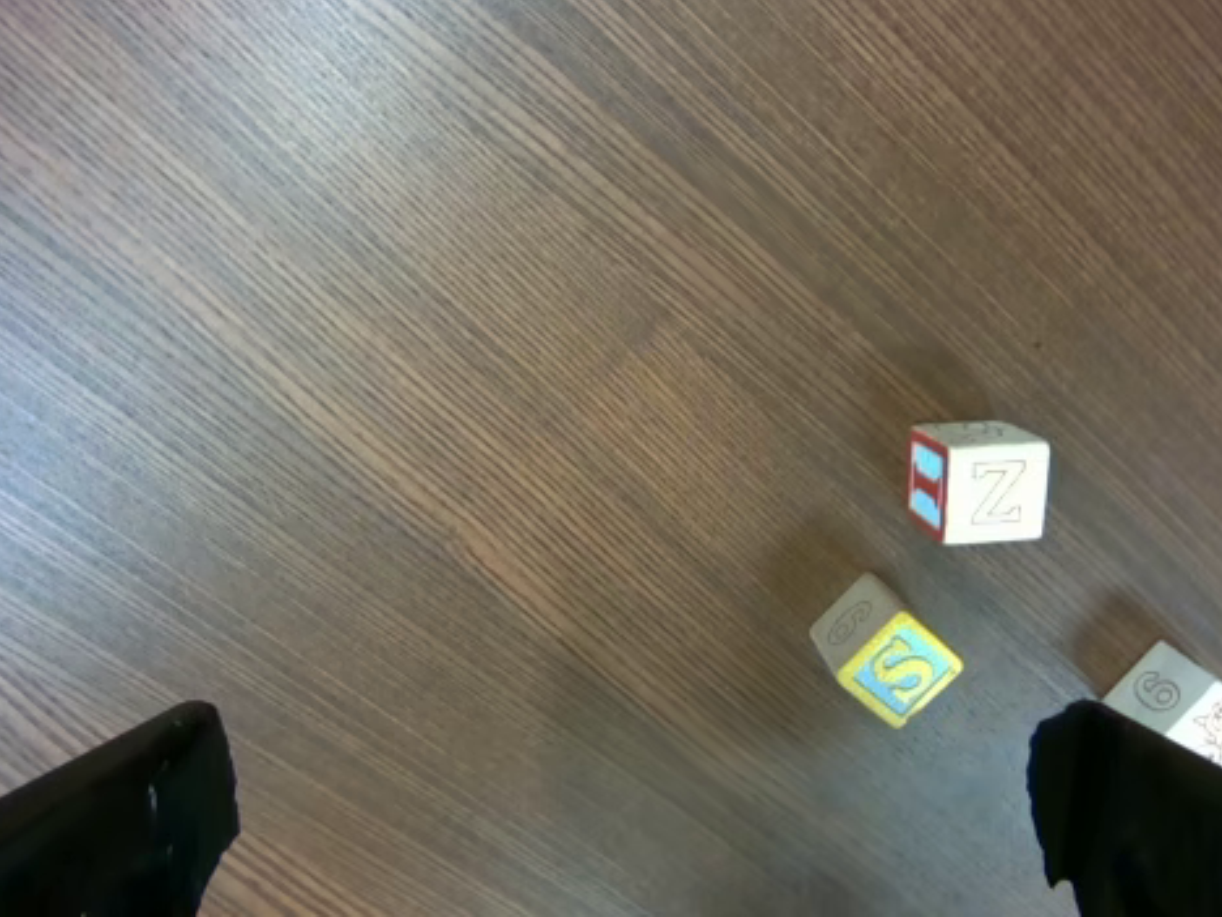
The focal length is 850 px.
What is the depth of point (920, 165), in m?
0.25
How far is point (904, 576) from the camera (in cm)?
28.1
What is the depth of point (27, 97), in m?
0.23
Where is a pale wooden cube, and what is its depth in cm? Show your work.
Location: (977, 482)
Opposite edges: (909, 483), (1045, 483)
Apparent span = 1045 - 909 = 136 px
Actual span ≈ 3.8 cm
Distance from the camera = focal length × actual span / apparent span = 850 × 3.8 / 136 = 23.8 cm
